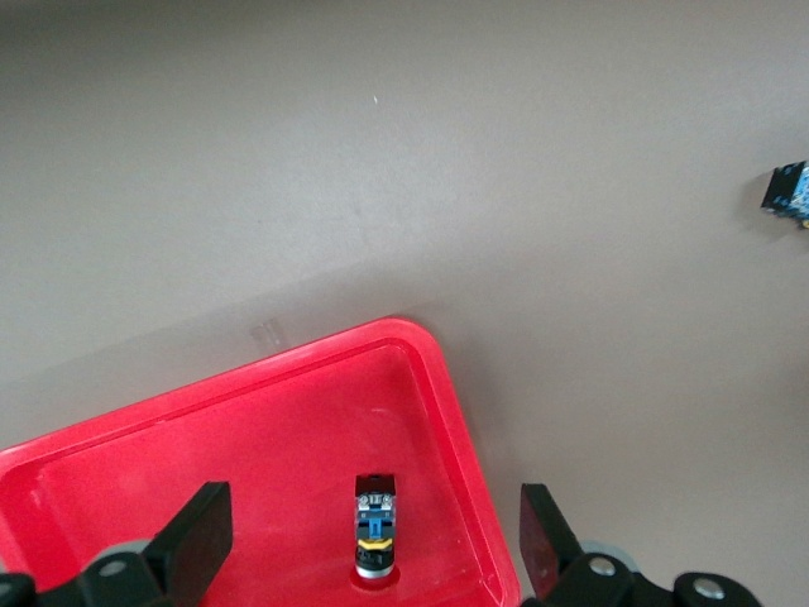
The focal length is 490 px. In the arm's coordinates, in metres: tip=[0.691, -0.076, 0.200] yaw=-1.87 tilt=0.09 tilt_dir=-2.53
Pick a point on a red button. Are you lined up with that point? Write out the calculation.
Red button: at (377, 526)
Where the gripper would land: (375, 354)
Error right in the image ≈ -0.003 m
Error up in the image ≈ -0.117 m
Image right, in the arm's axes = (cos(yaw), sin(yaw)) = (cos(-1.87), sin(-1.87)) = (-0.295, -0.956)
Image up, in the arm's axes = (-sin(yaw), cos(yaw)) = (0.956, -0.295)
Move = error right · image right + error up · image up = -0.003 · (-0.295, -0.956) + (-0.117) · (0.956, -0.295) = (-0.111, 0.037) m
Target = tip + move = (0.691, -0.076) + (-0.111, 0.037) = (0.580, -0.039) m
Length of the move = √((-0.111)² + 0.037²) = 0.117 m
Lined up (within 0.02 m)? 0.117 ≥ 0.02, so no
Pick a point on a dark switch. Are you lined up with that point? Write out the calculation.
Dark switch: at (788, 194)
Where the gripper would land: (375, 354)
Error right in the image ≈ 0.307 m
Error up in the image ≈ 0.115 m
Image right, in the arm's axes = (cos(yaw), sin(yaw)) = (cos(-1.87), sin(-1.87)) = (-0.295, -0.956)
Image up, in the arm's axes = (-sin(yaw), cos(yaw)) = (0.956, -0.295)
Move = error right · image right + error up · image up = 0.307 · (-0.295, -0.956) + 0.115 · (0.956, -0.295) = (0.019, -0.327) m
Target = tip + move = (0.691, -0.076) + (0.019, -0.327) = (0.710, -0.403) m
Length of the move = √(0.019² + (-0.327)²) = 0.328 m
Lined up (within 0.02 m)? 0.328 ≥ 0.02, so no
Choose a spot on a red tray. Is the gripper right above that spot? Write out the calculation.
Red tray: at (191, 455)
Where the gripper would land: (375, 354)
Error right in the image ≈ -0.139 m
Error up in the image ≈ -0.072 m
Image right, in the arm's axes = (cos(yaw), sin(yaw)) = (cos(-1.87), sin(-1.87)) = (-0.295, -0.956)
Image up, in the arm's axes = (-sin(yaw), cos(yaw)) = (0.956, -0.295)
Move = error right · image right + error up · image up = -0.139 · (-0.295, -0.956) + (-0.072) · (0.956, -0.295) = (-0.028, 0.154) m
Target = tip + move = (0.691, -0.076) + (-0.028, 0.154) = (0.663, 0.078) m
Length of the move = √((-0.028)² + 0.154²) = 0.157 m
Lined up (within 0.02 m)? 0.157 ≥ 0.02, so no
